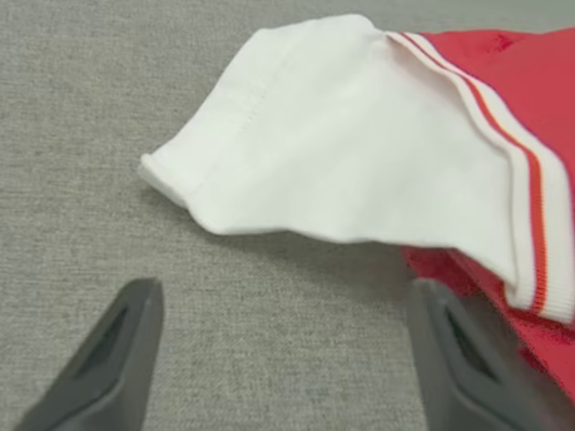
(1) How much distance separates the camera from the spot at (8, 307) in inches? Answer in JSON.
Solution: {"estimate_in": 6}
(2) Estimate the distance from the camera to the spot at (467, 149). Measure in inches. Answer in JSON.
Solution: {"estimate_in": 7}
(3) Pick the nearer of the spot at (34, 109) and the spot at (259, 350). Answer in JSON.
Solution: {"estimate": "spot at (259, 350)"}
